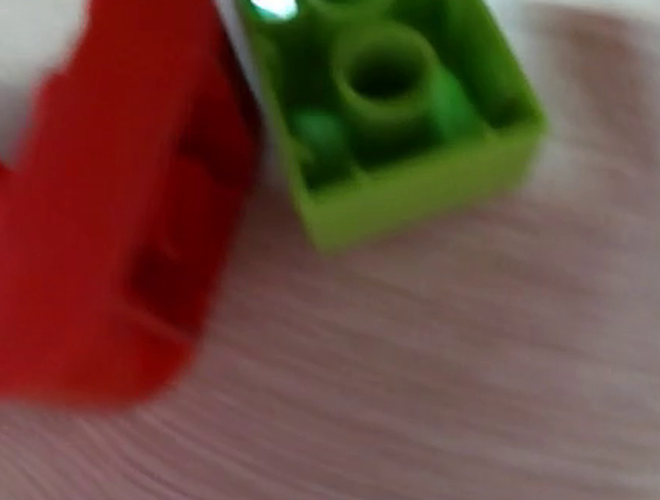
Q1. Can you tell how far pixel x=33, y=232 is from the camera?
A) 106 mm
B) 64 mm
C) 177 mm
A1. B

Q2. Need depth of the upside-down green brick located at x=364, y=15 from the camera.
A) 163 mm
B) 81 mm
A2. B

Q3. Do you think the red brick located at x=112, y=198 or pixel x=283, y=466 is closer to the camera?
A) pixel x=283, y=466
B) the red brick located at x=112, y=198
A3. B

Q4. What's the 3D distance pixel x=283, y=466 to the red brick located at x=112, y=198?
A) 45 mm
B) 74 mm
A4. A

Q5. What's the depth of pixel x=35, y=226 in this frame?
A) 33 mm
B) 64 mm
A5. B

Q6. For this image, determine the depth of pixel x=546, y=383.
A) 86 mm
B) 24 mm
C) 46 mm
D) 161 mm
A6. A

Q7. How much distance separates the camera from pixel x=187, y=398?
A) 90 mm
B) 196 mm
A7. A

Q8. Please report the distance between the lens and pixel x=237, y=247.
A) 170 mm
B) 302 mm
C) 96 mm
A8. C

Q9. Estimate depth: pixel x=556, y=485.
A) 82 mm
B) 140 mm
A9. A

